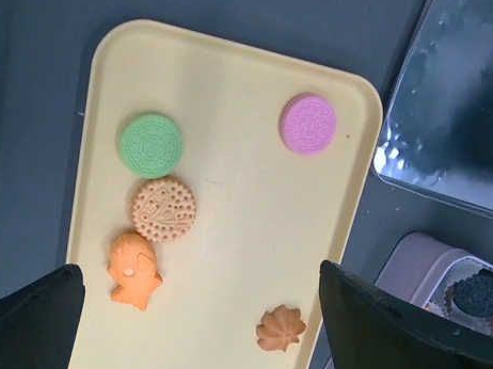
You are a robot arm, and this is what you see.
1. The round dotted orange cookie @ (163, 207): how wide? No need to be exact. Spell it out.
Five centimetres.
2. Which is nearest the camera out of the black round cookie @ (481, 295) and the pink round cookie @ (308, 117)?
The pink round cookie.
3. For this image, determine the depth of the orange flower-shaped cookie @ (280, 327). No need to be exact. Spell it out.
Thirty-six centimetres.
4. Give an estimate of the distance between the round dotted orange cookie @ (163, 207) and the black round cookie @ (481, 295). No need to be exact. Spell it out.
Thirty-one centimetres.
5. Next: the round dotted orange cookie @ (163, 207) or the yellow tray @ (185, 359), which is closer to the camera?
The round dotted orange cookie.
